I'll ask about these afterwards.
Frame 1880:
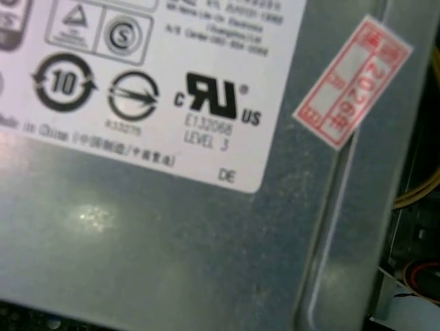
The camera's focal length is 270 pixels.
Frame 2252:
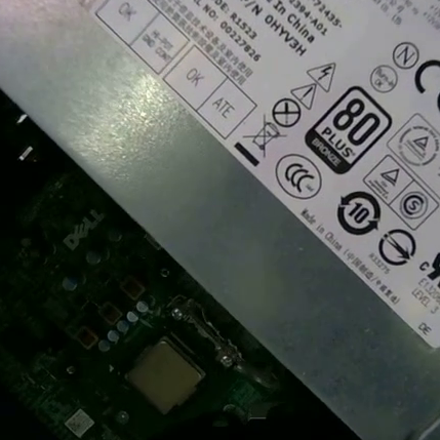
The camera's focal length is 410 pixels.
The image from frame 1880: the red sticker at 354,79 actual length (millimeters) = 15
